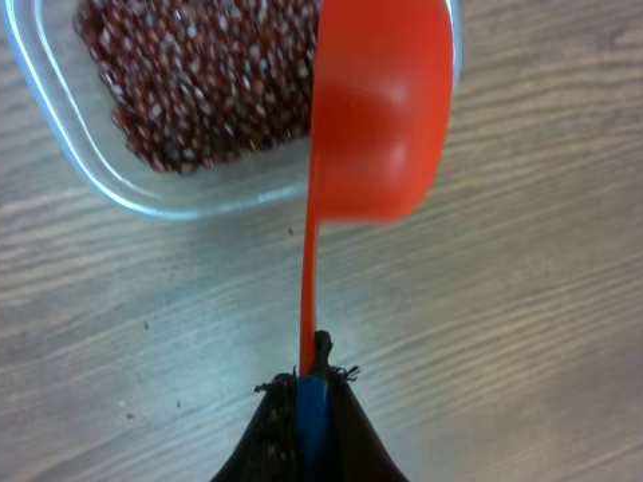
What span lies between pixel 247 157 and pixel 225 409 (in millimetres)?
183

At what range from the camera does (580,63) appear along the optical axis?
263mm

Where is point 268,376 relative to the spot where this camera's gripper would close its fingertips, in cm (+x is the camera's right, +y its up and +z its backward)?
(-3.6, -5.8, -20.1)

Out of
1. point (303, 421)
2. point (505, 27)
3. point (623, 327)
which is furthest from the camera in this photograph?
point (623, 327)

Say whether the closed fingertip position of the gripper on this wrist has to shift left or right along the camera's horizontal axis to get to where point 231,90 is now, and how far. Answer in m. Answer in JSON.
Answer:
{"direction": "left", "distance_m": 0.041}

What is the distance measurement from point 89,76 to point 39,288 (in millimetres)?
132

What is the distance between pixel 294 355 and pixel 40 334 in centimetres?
15.3

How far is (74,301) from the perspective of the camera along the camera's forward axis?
9.84 inches

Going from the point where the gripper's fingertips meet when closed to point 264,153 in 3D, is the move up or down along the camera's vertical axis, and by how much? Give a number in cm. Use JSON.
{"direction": "up", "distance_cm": 7.6}

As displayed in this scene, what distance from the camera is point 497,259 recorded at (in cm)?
30.1

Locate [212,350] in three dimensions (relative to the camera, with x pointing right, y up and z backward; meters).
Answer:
(-0.070, -0.070, -0.280)

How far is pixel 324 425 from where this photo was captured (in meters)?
0.070

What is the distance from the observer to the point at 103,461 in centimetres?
29.3

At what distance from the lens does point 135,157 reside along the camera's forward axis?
189 millimetres

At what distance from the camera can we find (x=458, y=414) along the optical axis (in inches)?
13.53

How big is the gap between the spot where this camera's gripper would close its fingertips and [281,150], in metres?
0.141

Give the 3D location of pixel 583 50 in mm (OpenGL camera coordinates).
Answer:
(159, 116, -261)

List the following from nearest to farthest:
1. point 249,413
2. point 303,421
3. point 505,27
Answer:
1. point 303,421
2. point 505,27
3. point 249,413

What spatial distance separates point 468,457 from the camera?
363mm

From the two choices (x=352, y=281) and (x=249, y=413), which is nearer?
(x=352, y=281)

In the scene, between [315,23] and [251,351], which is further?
[251,351]

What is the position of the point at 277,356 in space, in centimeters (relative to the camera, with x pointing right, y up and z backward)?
(-2.9, -7.8, -29.2)

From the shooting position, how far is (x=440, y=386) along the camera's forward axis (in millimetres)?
329

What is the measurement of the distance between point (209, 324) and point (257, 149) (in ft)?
0.405

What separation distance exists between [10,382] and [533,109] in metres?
0.360

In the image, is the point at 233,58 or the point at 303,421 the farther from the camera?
the point at 233,58

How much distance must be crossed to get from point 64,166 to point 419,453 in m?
0.324
